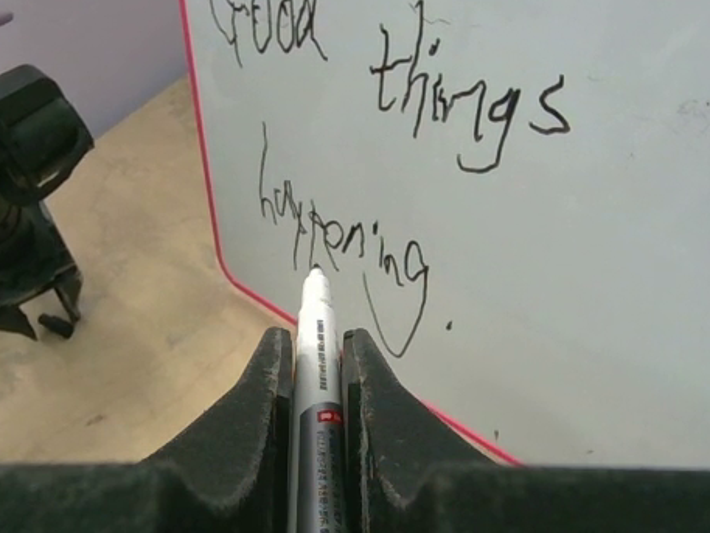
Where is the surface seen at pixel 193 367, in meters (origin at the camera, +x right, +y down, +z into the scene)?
(-0.129, 0.080, 0.532)

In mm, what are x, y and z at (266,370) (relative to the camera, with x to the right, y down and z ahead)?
(-16, 19, 120)

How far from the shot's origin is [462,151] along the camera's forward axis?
332mm

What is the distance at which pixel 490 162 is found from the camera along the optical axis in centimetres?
32.2

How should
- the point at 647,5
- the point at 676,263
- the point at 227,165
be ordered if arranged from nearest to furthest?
the point at 647,5, the point at 676,263, the point at 227,165

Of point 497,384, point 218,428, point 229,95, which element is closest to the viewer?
point 218,428

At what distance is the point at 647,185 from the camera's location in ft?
0.898

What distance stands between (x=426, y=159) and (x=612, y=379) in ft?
0.464

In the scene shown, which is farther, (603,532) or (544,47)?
(544,47)

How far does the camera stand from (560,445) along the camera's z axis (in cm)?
36.8

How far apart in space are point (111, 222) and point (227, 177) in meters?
0.241

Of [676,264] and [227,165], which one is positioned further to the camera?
[227,165]

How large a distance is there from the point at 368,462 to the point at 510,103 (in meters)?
0.248

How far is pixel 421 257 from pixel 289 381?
27.0 centimetres

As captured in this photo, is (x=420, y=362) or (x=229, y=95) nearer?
(x=420, y=362)

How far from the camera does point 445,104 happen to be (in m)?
0.328

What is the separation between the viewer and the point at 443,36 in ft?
1.025

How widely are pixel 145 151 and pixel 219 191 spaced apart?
0.281 m

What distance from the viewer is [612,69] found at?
26.4 cm

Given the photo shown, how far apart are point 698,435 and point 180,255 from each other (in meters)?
0.455

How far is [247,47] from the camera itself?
416mm

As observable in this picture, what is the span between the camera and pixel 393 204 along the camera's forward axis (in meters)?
0.382

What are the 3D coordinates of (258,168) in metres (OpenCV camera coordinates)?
(-0.067, -0.067, 0.463)
